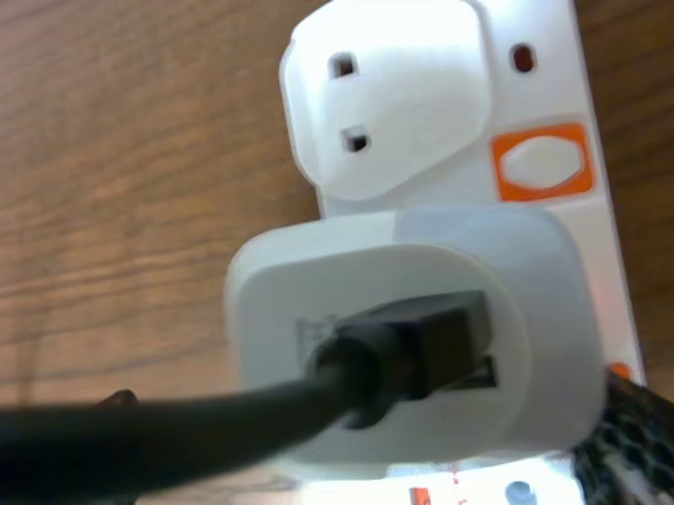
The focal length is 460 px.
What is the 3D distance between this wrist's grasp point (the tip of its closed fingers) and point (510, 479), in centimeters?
4.5

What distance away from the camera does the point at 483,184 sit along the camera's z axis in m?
0.10

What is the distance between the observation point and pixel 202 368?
0.526 ft

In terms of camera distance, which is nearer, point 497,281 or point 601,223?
point 497,281

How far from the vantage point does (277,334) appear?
0.09 metres

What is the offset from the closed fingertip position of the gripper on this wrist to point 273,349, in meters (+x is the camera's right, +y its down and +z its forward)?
(-0.012, -0.016, -0.008)

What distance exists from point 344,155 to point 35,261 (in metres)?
0.15

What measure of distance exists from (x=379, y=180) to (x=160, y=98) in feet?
0.32

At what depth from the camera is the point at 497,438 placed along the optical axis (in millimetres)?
73

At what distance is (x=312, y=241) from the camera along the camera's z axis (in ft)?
0.27

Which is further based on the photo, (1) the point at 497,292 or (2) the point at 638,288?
(2) the point at 638,288

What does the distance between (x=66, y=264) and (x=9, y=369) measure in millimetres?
56

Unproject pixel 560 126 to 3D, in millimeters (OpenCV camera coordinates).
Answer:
(50, -28, 100)

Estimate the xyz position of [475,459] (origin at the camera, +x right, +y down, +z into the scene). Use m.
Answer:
(0.023, 0.035, 0.076)

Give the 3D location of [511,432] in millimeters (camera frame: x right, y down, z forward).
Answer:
(28, 29, 73)

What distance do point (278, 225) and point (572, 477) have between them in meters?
0.10

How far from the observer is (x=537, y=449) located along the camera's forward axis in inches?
2.94

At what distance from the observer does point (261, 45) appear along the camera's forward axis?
149 mm

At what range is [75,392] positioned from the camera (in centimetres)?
18.0

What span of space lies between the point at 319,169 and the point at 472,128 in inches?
1.47

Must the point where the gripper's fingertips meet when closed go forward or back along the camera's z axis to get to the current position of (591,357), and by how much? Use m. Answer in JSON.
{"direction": "back", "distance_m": 0.023}

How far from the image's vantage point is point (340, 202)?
4.43 inches

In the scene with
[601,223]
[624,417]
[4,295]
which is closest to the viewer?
[624,417]

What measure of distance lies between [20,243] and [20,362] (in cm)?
5.0

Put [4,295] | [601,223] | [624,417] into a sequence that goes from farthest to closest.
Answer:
[4,295], [601,223], [624,417]

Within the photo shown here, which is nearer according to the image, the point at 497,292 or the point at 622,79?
the point at 497,292

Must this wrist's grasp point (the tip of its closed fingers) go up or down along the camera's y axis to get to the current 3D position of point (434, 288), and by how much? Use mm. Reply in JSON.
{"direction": "up", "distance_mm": 29}
